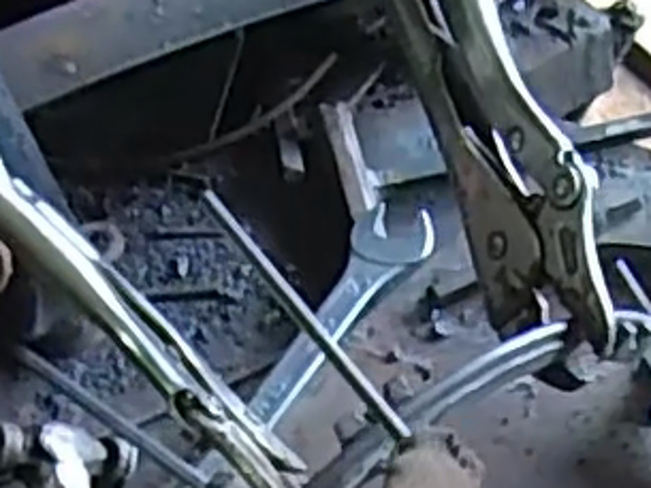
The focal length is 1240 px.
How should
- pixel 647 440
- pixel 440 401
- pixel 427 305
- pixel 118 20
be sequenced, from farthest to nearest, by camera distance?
1. pixel 118 20
2. pixel 427 305
3. pixel 647 440
4. pixel 440 401

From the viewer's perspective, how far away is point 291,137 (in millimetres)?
632

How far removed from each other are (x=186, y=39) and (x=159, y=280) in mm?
119

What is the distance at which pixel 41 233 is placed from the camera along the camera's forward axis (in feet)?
1.32

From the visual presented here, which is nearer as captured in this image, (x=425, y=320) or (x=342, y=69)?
(x=425, y=320)

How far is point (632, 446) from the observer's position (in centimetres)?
50.2

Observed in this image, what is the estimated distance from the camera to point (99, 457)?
1.734 ft

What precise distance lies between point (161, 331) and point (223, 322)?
0.577ft

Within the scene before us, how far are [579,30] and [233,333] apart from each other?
265mm

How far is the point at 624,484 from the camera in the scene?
0.50 m

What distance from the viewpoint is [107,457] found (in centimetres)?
53.1

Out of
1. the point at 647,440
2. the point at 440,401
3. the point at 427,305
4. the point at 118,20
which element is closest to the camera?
the point at 440,401

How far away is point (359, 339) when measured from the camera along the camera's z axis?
1.802 feet

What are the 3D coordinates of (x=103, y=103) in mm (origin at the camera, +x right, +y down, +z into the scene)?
(-119, -76, 692)

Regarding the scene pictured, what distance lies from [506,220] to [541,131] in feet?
0.12

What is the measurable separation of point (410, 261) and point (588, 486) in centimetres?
13.4

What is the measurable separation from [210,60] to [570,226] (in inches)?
13.21

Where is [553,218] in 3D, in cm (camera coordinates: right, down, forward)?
(8.0, -0.9, 43.2)

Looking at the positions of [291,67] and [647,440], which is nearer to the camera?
[647,440]

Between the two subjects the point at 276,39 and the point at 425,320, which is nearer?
the point at 425,320

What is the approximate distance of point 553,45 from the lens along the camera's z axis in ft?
2.24

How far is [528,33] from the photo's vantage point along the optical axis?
0.69m

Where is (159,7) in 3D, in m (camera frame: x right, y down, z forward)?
(-0.081, -0.116, 0.624)
